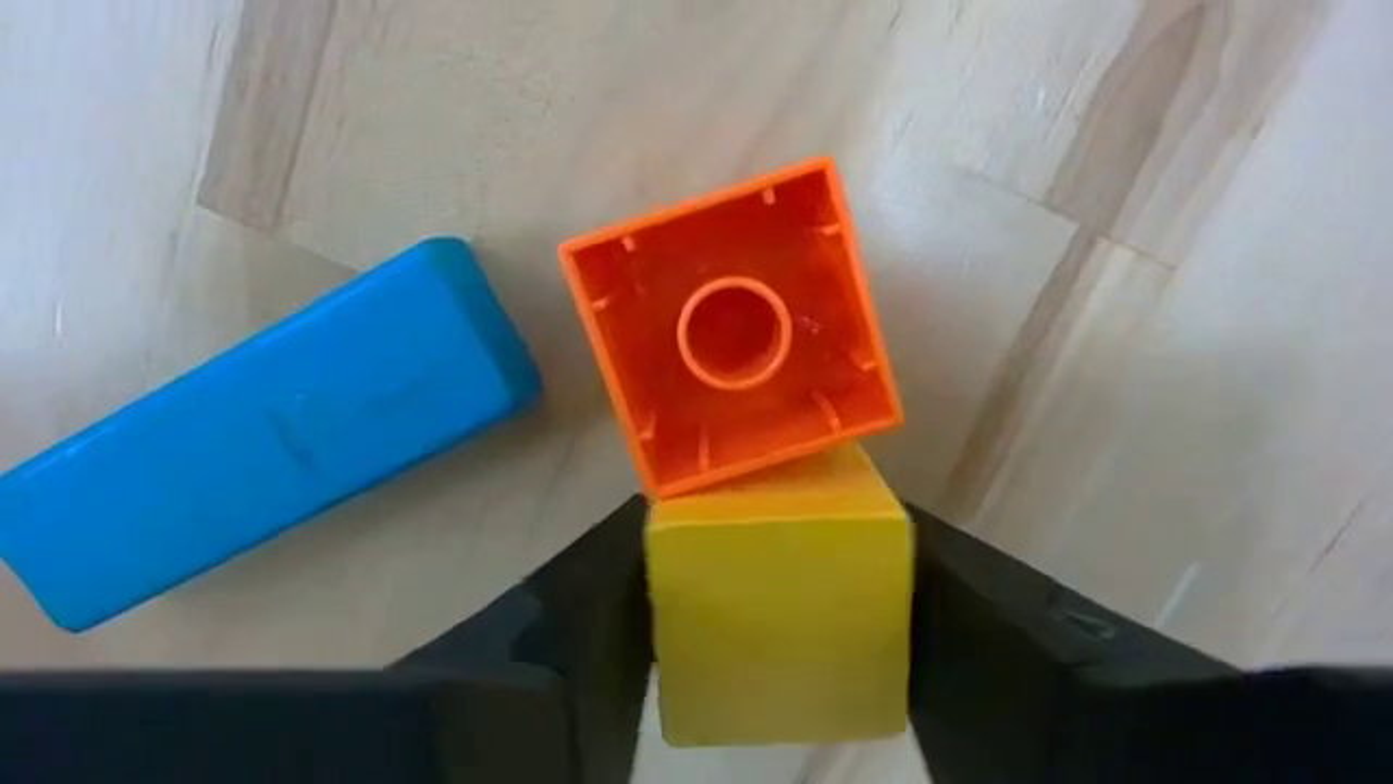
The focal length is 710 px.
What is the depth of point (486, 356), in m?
0.088
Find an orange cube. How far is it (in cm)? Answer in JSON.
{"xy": [734, 327], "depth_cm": 8.5}
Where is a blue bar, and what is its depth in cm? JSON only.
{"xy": [251, 427], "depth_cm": 9.0}
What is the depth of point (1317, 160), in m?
0.096
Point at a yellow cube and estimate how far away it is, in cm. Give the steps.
Pixel: (778, 593)
Edge pixels: (652, 608), (912, 587)
Apparent size = √((912 - 652)² + (608 - 587)²) = 261 px
Physical size ≈ 2.9 cm
Distance from the camera = focal length × physical size / apparent size = 710 × 2.9 / 261 = 7.9 cm
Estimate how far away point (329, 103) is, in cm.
9.5
